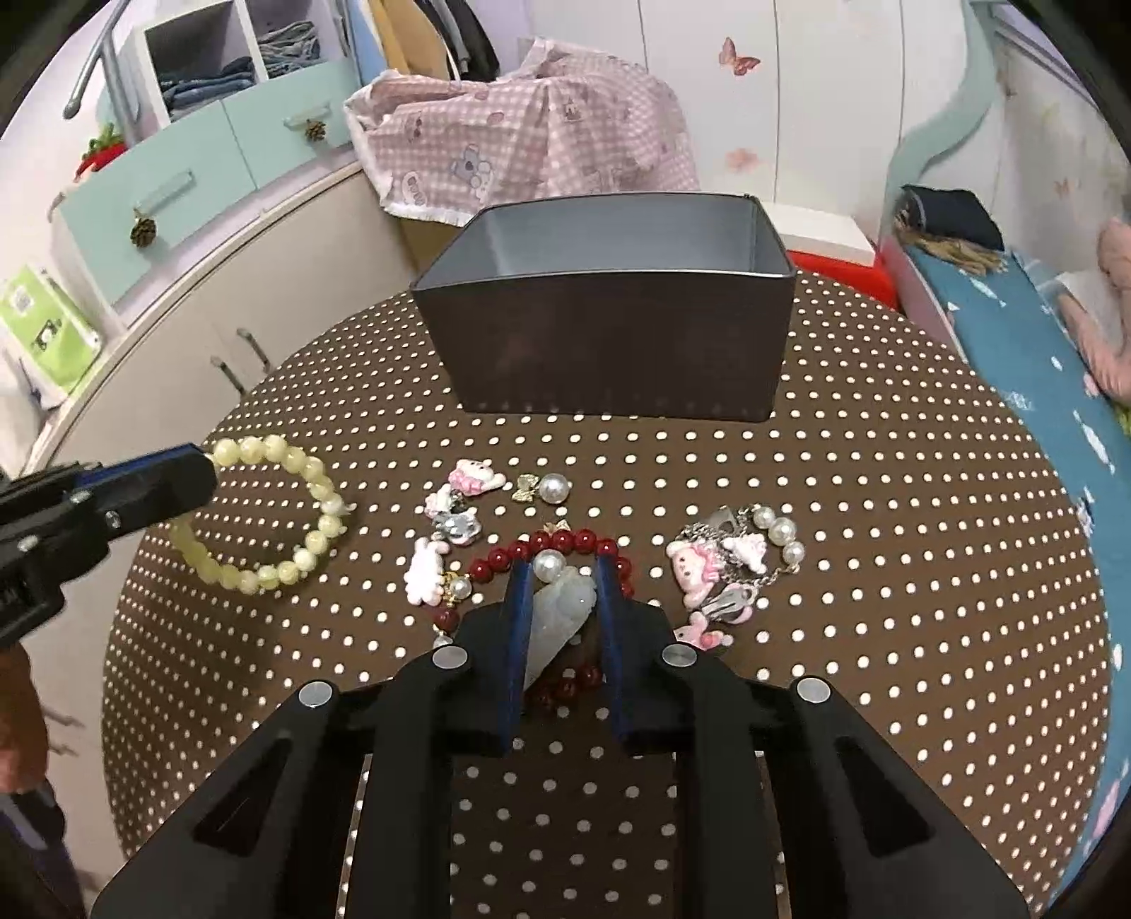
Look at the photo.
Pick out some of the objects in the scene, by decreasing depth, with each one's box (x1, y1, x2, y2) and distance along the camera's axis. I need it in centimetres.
- white box: [763, 201, 876, 267], 91.6 cm
- pink checkered cloth: [346, 39, 698, 226], 56.7 cm
- red bead bracelet: [468, 529, 634, 598], 14.9 cm
- black metal box: [412, 192, 796, 421], 13.8 cm
- silver charm bracelet: [676, 505, 805, 622], 13.1 cm

